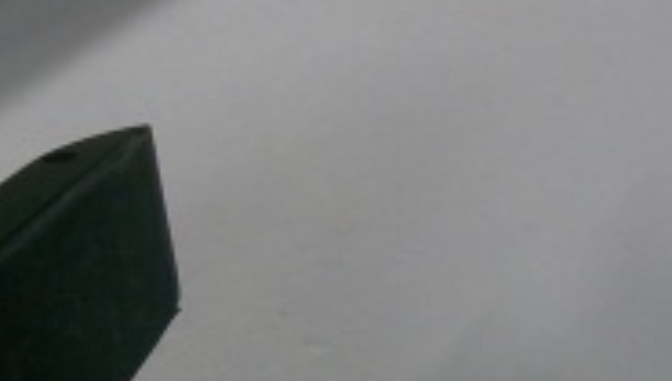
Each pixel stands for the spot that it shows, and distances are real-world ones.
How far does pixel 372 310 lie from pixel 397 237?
0.02 meters

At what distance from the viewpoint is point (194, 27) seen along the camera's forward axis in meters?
0.22

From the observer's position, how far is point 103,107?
0.20m

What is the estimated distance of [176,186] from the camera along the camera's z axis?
0.19 m

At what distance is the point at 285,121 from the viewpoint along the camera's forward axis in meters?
0.19

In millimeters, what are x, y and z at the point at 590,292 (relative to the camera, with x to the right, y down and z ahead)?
(51, 21, 154)

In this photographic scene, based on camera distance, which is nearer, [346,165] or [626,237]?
[626,237]

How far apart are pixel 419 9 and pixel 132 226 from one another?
0.13 meters

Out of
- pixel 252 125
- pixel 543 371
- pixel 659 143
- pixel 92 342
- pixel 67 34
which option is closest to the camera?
pixel 92 342

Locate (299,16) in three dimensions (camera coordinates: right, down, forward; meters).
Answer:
(-0.009, -0.046, 0.212)

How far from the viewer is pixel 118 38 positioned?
21.7 cm

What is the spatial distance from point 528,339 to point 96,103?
121 mm

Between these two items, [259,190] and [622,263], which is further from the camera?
[259,190]

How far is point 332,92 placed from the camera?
19.5cm

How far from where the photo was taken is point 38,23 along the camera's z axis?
0.23 metres

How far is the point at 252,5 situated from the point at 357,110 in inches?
1.91

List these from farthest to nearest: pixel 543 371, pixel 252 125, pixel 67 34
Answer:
pixel 67 34, pixel 252 125, pixel 543 371

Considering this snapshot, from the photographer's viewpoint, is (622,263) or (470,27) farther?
(470,27)

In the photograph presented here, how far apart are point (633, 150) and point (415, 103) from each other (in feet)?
0.17

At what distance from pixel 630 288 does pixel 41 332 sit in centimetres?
11.5

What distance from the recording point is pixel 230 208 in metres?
0.18

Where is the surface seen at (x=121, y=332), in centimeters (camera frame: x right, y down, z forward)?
(-2.2, 1.5, 8.8)

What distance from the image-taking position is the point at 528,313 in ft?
0.51
